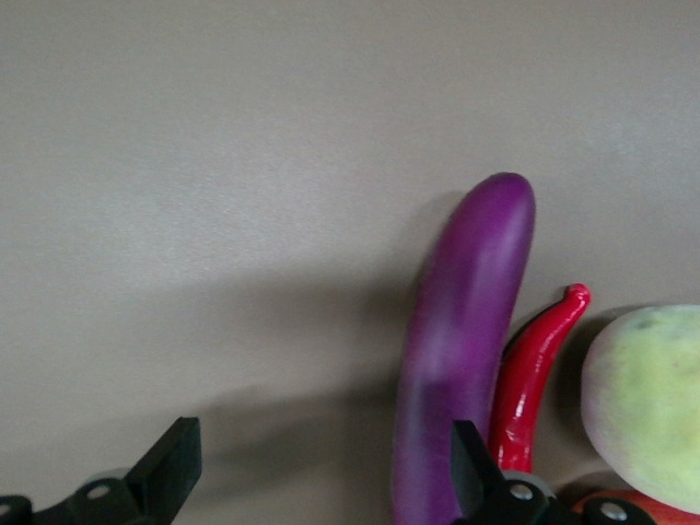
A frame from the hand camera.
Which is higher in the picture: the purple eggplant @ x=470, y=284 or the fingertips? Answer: the purple eggplant @ x=470, y=284
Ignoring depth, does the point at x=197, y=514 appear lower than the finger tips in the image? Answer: yes
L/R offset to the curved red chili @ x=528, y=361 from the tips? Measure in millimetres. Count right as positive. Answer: 88
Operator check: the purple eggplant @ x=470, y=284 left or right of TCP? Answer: right
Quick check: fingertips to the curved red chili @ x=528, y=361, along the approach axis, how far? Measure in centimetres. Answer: 2.4
